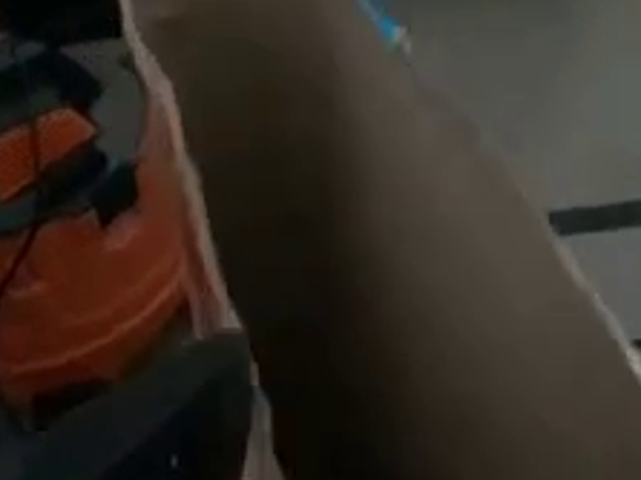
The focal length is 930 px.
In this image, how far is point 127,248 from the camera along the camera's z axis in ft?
4.916

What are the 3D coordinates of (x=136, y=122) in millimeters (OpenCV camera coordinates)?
(-288, -189, 1537)

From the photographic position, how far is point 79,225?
1.438 m

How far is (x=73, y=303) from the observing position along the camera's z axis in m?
1.503

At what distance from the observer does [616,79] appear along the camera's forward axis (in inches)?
83.62

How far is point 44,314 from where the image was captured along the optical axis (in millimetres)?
1496

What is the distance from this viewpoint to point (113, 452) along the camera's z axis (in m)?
0.077

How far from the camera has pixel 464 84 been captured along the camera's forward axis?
2169mm

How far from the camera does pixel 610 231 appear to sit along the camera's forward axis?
1.782 meters

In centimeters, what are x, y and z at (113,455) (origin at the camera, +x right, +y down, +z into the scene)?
(-1.6, 1.7, 7.7)

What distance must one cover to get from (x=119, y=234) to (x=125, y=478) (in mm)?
1439

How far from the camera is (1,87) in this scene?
1390mm

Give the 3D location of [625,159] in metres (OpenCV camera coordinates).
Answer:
(0.650, -0.171, 1.918)
